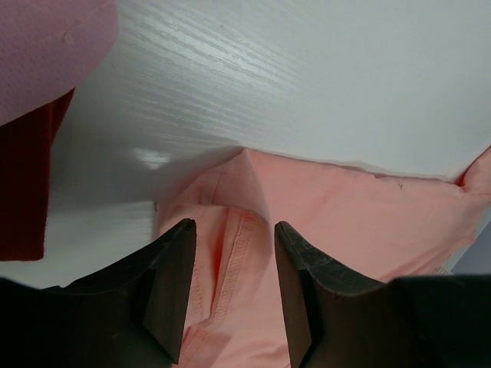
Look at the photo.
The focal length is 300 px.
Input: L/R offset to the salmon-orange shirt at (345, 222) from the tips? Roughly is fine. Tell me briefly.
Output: Estimate: 10 cm right.
